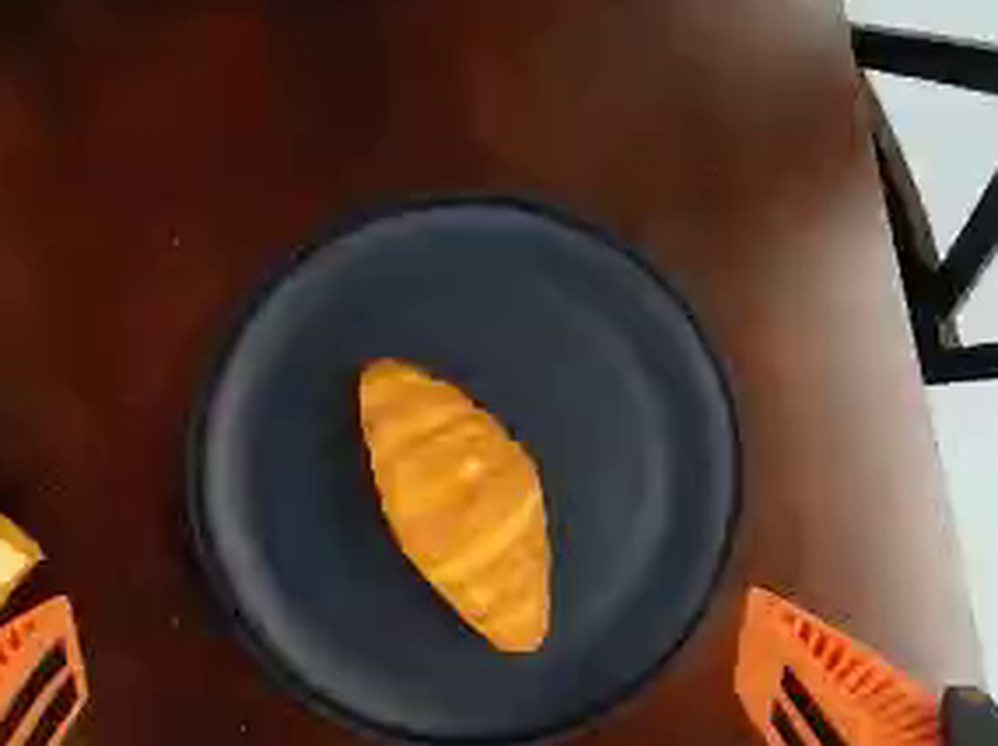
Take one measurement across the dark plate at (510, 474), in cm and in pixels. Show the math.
Actual size ~ 25.6 cm
Endpoints: (190, 474), (737, 474)
Size in the image = 737 - 190 = 547 px
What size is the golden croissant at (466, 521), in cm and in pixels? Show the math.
Actual size ~ 12.3 cm
Endpoints: (431, 381), (498, 646)
Size in the image = sqrt((498 - 431)**2 + (646 - 381)**2) = 273 px
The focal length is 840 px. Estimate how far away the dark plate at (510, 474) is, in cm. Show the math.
Depth = focal length * actual size / size in the image = 840 * 25.6 / 547 = 39.3 cm
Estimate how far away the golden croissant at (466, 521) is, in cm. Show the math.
Depth = focal length * actual size / size in the image = 840 * 12.3 / 273 = 37.8 cm
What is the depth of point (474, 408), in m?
0.37
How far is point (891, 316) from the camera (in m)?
0.42
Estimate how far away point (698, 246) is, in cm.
41.1
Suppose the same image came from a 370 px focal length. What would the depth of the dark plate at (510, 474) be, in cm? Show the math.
Depth = focal length * actual size / size in the image = 370 * 25.6 / 547 = 17.3 cm
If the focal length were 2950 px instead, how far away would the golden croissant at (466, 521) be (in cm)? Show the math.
Depth = focal length * actual size / size in the image = 2950 * 12.3 / 273 = 132.9 cm
